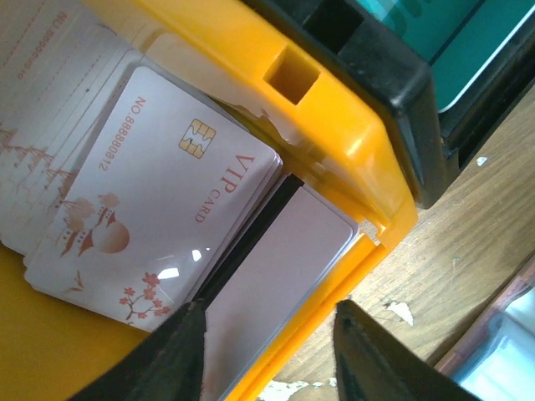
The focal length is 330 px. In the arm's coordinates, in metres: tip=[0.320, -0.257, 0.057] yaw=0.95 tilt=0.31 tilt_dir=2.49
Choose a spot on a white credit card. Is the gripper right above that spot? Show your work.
White credit card: pixel (170, 175)
Spot straight below the gripper: (268, 321)
Gap right in the image ~ -0.032 m
Gap up in the image ~ 0.042 m
Image right, in the arm's axes = (cos(yaw), sin(yaw)) = (cos(0.95), sin(0.95)) = (0.582, 0.813)
Image up, in the arm's axes = (-sin(yaw), cos(yaw)) = (-0.813, 0.582)
Move = gap right * image right + gap up * image up = -0.032 * (0.582, 0.813) + 0.042 * (-0.813, 0.582) = (-0.053, -0.002) m
Goal = tip + move = (0.320, -0.257) + (-0.053, -0.002) = (0.267, -0.259) m
Length of the move = sqrt((-0.053)**2 + (-0.002)**2) = 0.053 m
Lined up (within 0.02 m)? 0.053 >= 0.02, so no
